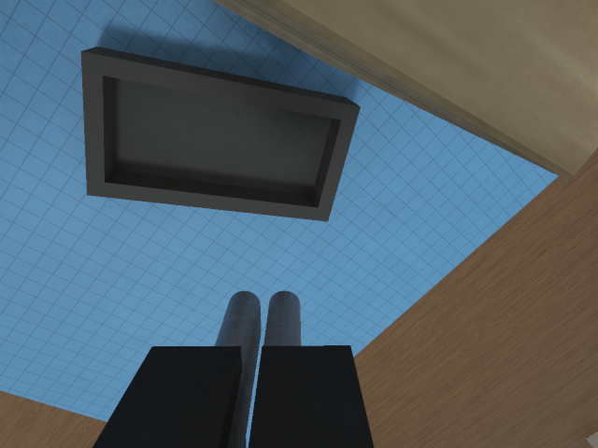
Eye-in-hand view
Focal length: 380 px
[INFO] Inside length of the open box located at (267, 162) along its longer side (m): 0.106
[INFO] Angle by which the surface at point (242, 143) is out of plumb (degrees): 90
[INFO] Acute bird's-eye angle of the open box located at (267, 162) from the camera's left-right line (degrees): 13
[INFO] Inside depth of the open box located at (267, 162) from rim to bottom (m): 0.016
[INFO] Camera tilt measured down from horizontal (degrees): 59
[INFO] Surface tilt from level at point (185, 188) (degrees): 88
